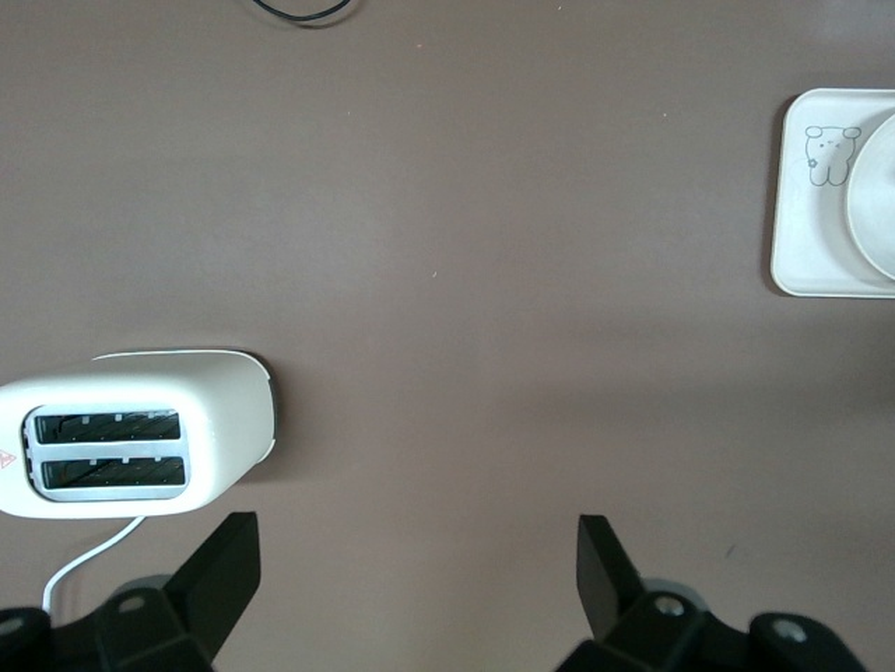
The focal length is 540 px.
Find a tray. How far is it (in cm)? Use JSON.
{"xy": [815, 258], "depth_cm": 60.2}
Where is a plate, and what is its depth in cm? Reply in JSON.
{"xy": [871, 185], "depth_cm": 59.4}
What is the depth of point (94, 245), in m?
0.60
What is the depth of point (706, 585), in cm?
64.8
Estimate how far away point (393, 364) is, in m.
0.62
